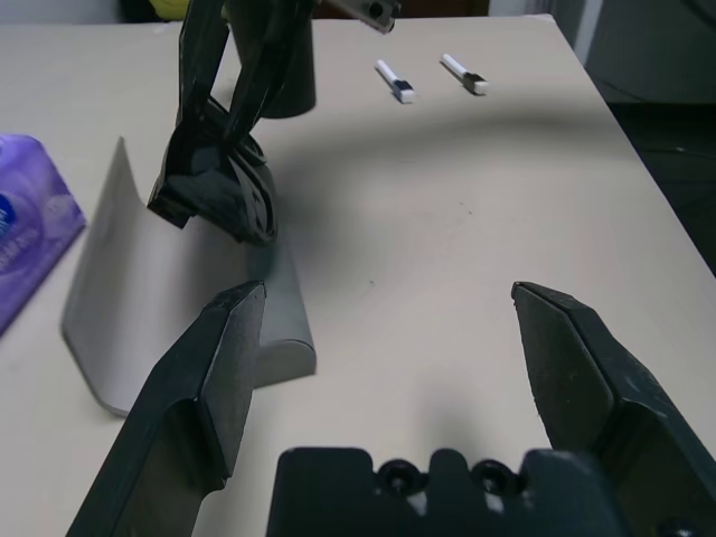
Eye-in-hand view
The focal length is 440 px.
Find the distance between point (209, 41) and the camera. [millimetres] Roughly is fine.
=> 184 mm
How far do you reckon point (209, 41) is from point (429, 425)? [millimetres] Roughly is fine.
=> 181 mm
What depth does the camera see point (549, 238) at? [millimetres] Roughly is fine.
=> 256 mm
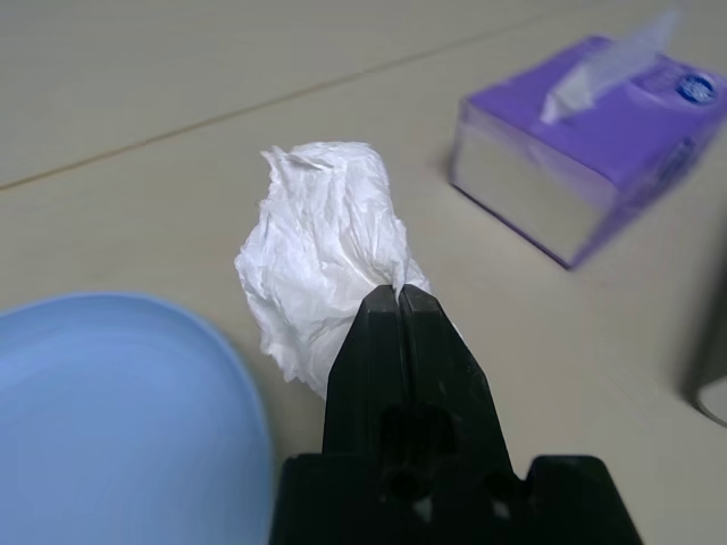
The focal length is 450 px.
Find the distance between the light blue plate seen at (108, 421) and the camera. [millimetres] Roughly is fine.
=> 201 mm
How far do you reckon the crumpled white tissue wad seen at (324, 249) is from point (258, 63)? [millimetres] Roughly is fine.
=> 359 mm
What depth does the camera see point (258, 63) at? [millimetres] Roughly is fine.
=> 426 mm
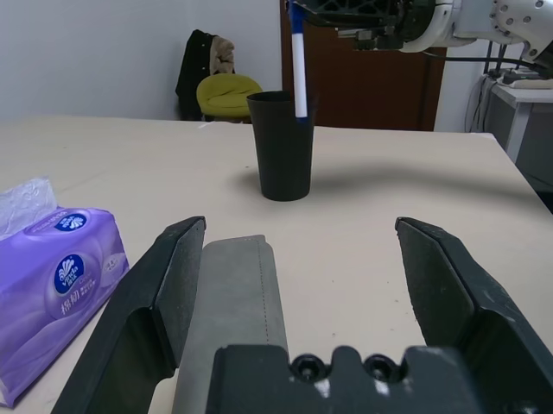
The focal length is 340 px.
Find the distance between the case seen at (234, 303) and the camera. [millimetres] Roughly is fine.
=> 232 mm
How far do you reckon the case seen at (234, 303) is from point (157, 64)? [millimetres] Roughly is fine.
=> 2123 mm
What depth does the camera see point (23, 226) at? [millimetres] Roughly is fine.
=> 247 mm
